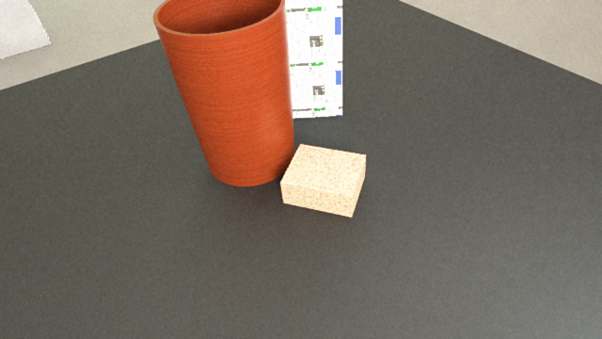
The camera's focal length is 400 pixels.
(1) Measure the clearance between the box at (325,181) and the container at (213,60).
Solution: 0.010 meters.
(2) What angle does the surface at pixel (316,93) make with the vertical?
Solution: 0 deg.
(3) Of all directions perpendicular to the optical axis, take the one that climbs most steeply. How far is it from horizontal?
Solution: 46 deg.
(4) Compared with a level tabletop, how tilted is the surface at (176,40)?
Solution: 89 deg.
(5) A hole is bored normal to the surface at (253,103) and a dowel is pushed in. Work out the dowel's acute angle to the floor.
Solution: 2 deg.
